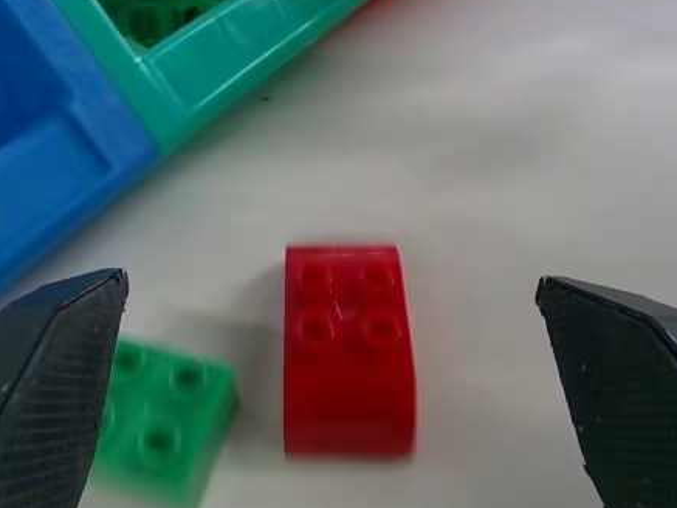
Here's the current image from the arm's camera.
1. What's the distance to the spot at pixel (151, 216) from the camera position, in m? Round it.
approximately 0.20 m
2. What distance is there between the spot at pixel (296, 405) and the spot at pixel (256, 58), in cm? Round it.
approximately 12 cm
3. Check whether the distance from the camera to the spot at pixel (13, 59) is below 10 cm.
no
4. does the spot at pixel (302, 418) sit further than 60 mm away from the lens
yes
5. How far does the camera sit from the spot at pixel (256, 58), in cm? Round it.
approximately 20 cm
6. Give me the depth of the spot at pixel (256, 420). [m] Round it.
approximately 0.15 m
